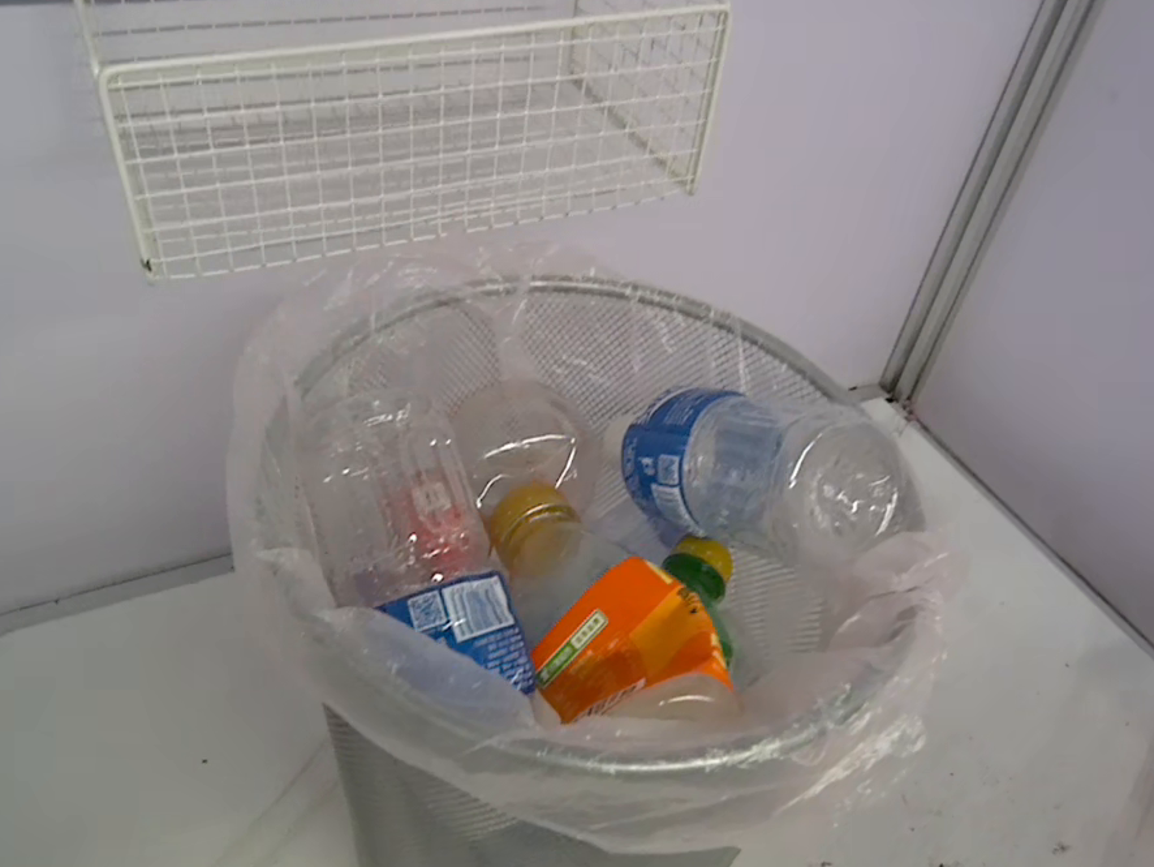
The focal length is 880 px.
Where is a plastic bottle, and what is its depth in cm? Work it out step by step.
Position in the image: (759, 475)
Edge pixels: (621, 462), (902, 492)
Span in pixels = √((902 − 621)² + (492 − 462)²) = 283 px
Physical span ≈ 12.5 cm
Distance from the camera = focal length × physical span ÷ span in pixels = 880 × 12.5 ÷ 283 = 38.9 cm
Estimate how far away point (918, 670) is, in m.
0.284
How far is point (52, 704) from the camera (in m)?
0.576
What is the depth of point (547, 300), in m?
0.436
